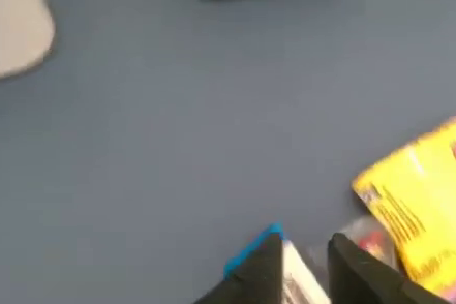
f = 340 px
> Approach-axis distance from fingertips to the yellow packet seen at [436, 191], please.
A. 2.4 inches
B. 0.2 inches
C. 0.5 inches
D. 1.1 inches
A.
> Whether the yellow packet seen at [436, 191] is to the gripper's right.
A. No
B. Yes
B.
